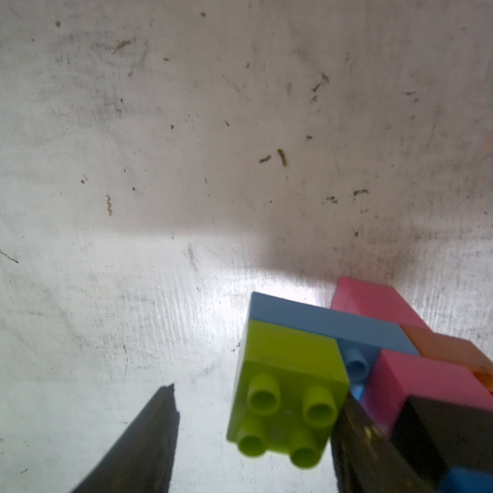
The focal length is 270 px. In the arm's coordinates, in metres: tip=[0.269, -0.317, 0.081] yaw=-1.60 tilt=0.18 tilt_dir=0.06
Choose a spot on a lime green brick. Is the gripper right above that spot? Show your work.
Lime green brick: at (292, 363)
Going straight down, the gripper lands at: (253, 401)
Gap right in the picture ≈ 0.011 m
Gap up in the picture ≈ 0.022 m
Picture right, in the arm's axes = (cos(yaw), sin(yaw)) = (cos(-1.60), sin(-1.60)) = (-0.029, -1.000)
Picture up, in the arm's axes = (-sin(yaw), cos(yaw)) = (1.000, -0.029)
Move = gap right × picture right + gap up × picture up = 0.011 × (-0.029, -1.000) + 0.022 × (1.000, -0.029) = (0.022, -0.012) m
Target = tip + move = (0.269, -0.317) + (0.022, -0.012) = (0.291, -0.329) m
Distance to move = √(0.022² + (-0.012)²) = 0.025 m
Lined up (within 0.02 m)? 0.025 ≥ 0.02, so no
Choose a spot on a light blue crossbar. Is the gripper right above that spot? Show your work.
Light blue crossbar: at (326, 324)
Going straight down, the gripper lands at: (253, 401)
Gap right in the picture ≈ 0.026 m
Gap up in the picture ≈ 0.022 m
Picture right, in the arm's axes = (cos(yaw), sin(yaw)) = (cos(-1.60), sin(-1.60)) = (-0.029, -1.000)
Picture up, in the arm's axes = (-sin(yaw), cos(yaw)) = (1.000, -0.029)
Move = gap right × picture right + gap up × picture up = 0.026 × (-0.029, -1.000) + 0.022 × (1.000, -0.029) = (0.021, -0.027) m
Target = tip + move = (0.269, -0.317) + (0.021, -0.027) = (0.290, -0.344) m
Distance to move = √(0.021² + (-0.027)²) = 0.034 m
Lined up (within 0.02 m)? 0.034 ≥ 0.02, so no
